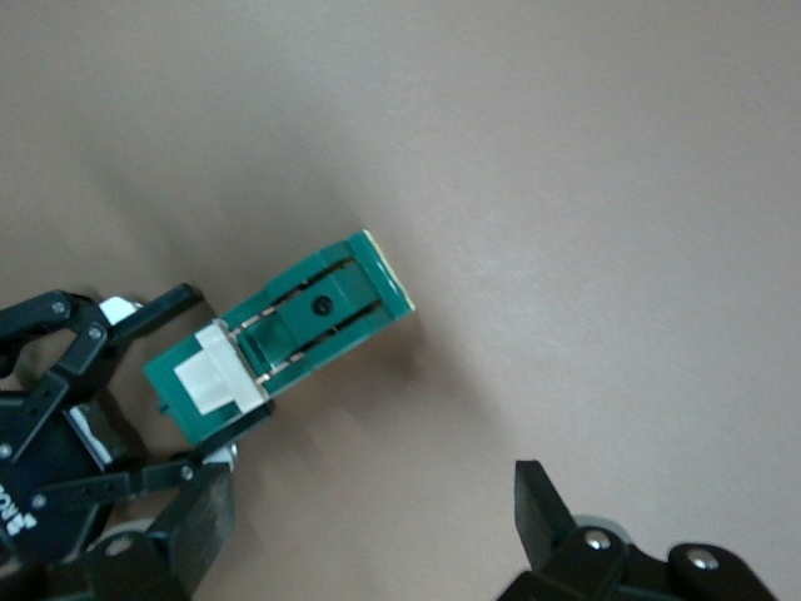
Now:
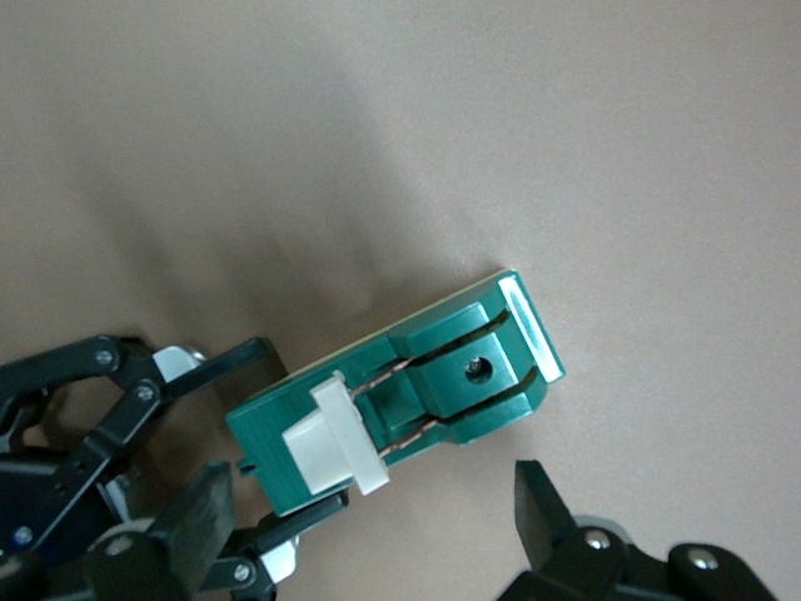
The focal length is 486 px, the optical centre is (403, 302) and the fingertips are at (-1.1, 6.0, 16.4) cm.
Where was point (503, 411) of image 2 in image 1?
[344, 336]
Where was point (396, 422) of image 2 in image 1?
[274, 357]
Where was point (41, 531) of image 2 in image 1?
[18, 446]
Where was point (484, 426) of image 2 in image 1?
[330, 350]
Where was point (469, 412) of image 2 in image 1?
[318, 340]
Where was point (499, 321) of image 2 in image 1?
[341, 266]
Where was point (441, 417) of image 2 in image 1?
[299, 347]
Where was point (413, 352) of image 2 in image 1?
[271, 298]
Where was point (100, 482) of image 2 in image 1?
[65, 409]
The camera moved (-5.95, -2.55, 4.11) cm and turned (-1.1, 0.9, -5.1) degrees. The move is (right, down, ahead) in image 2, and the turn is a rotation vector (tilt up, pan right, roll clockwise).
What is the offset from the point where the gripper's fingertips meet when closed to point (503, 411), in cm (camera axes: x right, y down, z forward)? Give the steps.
In image 1: (344, 336)
Lens distortion: small
Without the rotation = (344, 336) rotated by (1.1, -0.9, 5.1) degrees = (334, 321)
Parallax in x = 334 − 503 = -169 px
Pixels from centre = 334 − 403 = -69 px
Depth = (focal length × move right − pixels from centre × move ahead) / parallax = (486 × (-5.95) − (-69) × 4.11) / (-169) = (-2891.7 − (-283.59)) / (-169) = -2608.11 / (-169) = 15.4 cm
Right of the camera = (x − centre x) × depth / focal length = (503 − 403) × 15.4 / 486 = 3.2 cm
Down from the camera = (y − centre y) × depth / focal length = (411 − 302) × 15.4 / 486 = 3.5 cm
Offset = (right, down, depth) − fingertips = (3.2, 3.5, 15.4) − (-1.1, 6.0, 16.4) = (4.3, -2.5, -1.0) cm
Between the fingers? no
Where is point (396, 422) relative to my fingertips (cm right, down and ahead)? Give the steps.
In image 1: (274, 357)
Lens distortion: small
Without the rotation = (274, 357) rotated by (1.1, -0.9, 5.1) degrees = (262, 336)
Parallax in x = 262 − 396 = -134 px
Pixels from centre = 262 − 403 = -141 px
Depth = (focal length × move right − pixels from centre × move ahead) / parallax = (486 × (-5.95) − (-141) × 4.11) / (-134) = (-2891.7 − (-579.51)) / (-134) = -2312.19 / (-134) = 17.3 cm
Right of the camera = (x − centre x) × depth / focal length = (396 − 403) × 17.3 / 486 = -0.2 cm
Down from the camera = (y − centre y) × depth / focal length = (422 − 302) × 17.3 / 486 = 4.3 cm
Offset = (right, down, depth) − fingertips = (-0.2, 4.3, 17.3) − (-1.1, 6.0, 16.4) = (0.9, -1.7, 0.9) cm
Between the fingers? maybe
